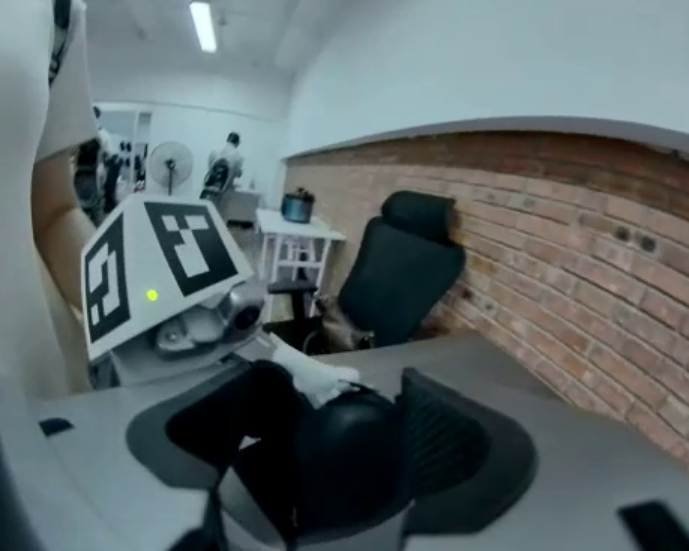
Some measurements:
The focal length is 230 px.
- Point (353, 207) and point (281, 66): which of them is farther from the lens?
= point (281, 66)
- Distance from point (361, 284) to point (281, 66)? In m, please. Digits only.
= 4.36
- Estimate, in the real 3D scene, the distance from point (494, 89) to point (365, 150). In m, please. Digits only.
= 1.02
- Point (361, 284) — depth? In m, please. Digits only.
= 1.02
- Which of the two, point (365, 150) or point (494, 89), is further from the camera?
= point (365, 150)
